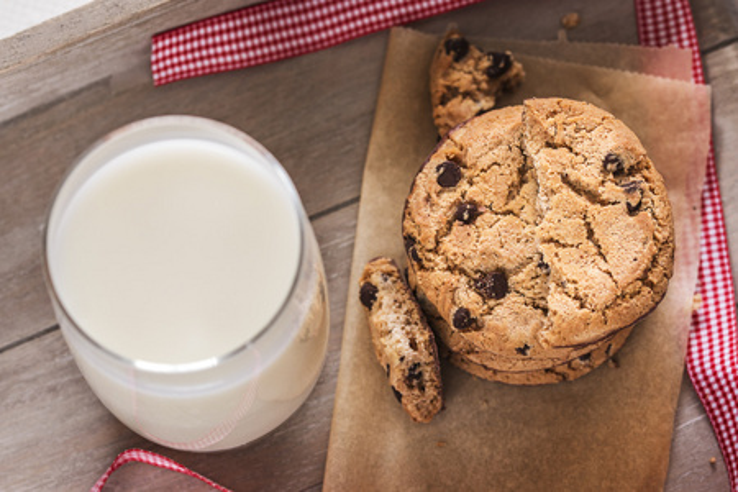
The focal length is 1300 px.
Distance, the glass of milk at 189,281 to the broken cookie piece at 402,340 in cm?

11.6 centimetres

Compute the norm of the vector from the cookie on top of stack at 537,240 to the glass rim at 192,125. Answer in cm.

13.0 centimetres

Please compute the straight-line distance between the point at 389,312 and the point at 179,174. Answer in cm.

11.8 centimetres

